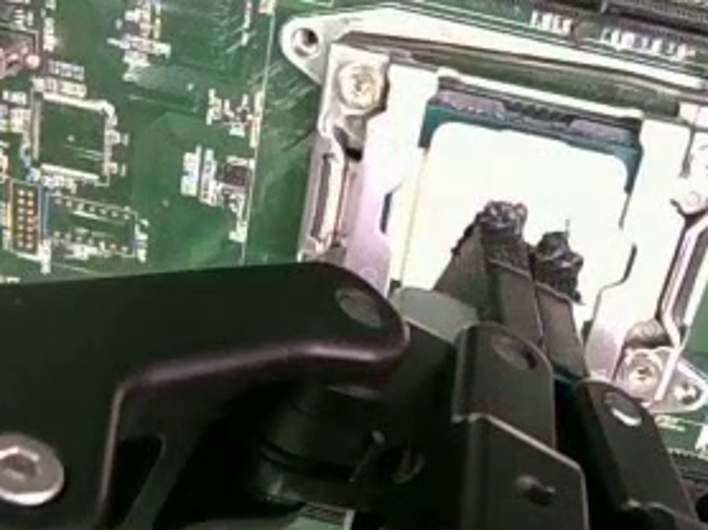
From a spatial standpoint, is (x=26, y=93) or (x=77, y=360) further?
(x=26, y=93)

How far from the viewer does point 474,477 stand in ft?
0.286

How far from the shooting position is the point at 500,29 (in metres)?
0.193

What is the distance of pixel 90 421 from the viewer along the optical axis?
7.9cm

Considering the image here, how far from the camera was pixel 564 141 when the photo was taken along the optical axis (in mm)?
194

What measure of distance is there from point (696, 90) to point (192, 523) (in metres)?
0.135

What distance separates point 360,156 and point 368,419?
4.09 inches

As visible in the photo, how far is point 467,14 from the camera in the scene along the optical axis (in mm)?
193

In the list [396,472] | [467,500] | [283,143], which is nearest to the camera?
[467,500]

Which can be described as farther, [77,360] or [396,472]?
[396,472]

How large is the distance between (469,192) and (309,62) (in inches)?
1.57

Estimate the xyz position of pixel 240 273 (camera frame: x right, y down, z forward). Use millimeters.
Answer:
(-12, 1, 108)

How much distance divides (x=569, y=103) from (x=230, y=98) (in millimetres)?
67

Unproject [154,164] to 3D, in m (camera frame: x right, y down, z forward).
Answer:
(-0.041, -0.021, 0.216)

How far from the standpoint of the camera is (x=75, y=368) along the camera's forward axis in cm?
8.4

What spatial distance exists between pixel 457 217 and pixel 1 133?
97 mm

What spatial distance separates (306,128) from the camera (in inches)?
8.18

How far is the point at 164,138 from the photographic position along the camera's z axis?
0.214m

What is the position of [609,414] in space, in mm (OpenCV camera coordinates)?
(30, 18, 117)

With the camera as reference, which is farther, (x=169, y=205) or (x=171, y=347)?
(x=169, y=205)

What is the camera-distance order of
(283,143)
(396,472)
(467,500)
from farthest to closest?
(283,143)
(396,472)
(467,500)

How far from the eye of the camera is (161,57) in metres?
0.208
